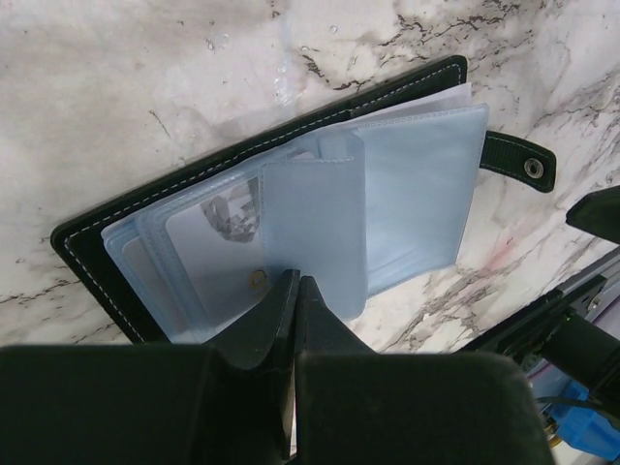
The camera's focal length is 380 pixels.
please estimate depth for point (119, 242)
Measure in meters. Answer: 0.108
Report the depth value at point (335, 356). Measure in meters. Answer: 0.033
how far is it point (119, 242) to point (547, 124)
Measure in meters. Answer: 0.233
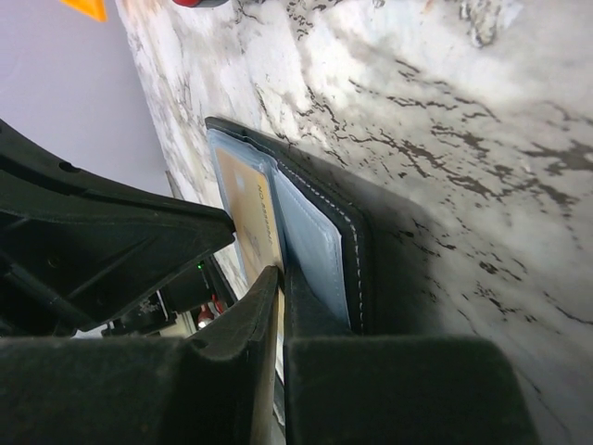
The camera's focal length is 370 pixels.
please estimate depth for point (480, 301)
Measure in meters. Answer: 0.065
Report the depth value at point (392, 28). Measure in meters. Answer: 0.062
how far is it point (395, 257) to point (480, 301)
Measure in meters. Answer: 0.024
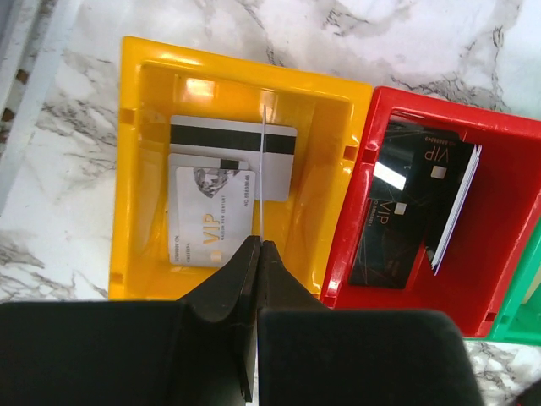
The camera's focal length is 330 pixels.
please estimate depth for point (290, 85)
Measure in meters. Answer: 0.158
Report the depth value at point (418, 234). Measure in meters. Answer: 0.274
how far is it point (462, 324) to point (317, 224)
Measure in meters. Answer: 0.134
